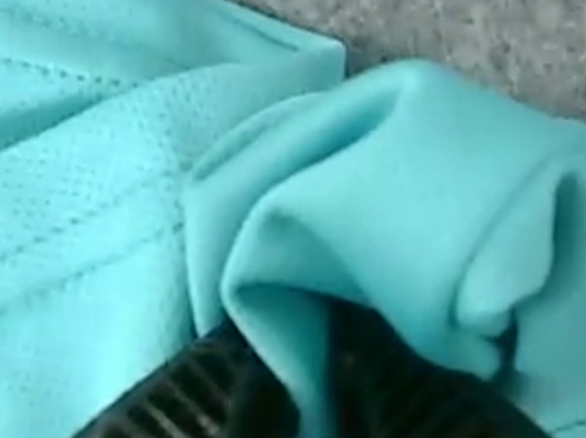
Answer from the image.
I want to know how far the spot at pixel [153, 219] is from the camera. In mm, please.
130 millimeters

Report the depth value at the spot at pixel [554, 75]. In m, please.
0.134 meters

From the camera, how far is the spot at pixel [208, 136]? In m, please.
0.127 meters

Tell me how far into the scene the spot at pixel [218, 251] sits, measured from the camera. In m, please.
0.123 meters

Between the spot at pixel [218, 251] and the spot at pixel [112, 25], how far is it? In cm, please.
3.6 centimeters

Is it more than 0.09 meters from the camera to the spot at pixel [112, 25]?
yes

